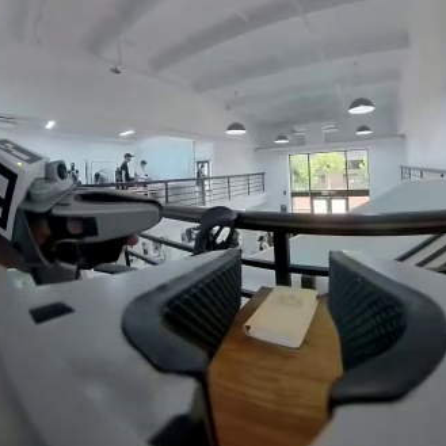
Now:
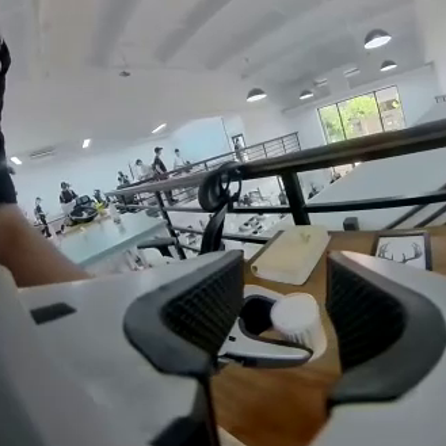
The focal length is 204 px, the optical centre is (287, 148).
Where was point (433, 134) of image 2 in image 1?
[421, 224]
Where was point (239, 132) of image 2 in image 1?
[206, 158]
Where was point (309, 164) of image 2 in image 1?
[299, 229]
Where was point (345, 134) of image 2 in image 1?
[309, 184]
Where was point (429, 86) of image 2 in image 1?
[396, 155]
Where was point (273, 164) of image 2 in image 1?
[264, 220]
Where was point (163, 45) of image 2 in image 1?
[160, 54]
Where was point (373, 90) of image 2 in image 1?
[345, 149]
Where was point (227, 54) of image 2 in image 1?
[218, 82]
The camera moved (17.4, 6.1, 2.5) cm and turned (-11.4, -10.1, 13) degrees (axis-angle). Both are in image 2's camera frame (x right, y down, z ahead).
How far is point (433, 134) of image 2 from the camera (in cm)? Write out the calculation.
Same point in image 1: (421, 224)
Lens distortion: too large to triangulate
Estimated depth ≈ 51.0 cm
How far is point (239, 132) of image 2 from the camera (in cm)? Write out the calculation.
Same point in image 1: (206, 158)
Lens distortion: small
Corrected for the turn = (206, 158) rotated by (11.4, 10.1, -13) degrees = (245, 131)
Disparity in x = 245 − 239 = 6 px, too small to triangulate
Estimated depth ≈ 598.8 cm
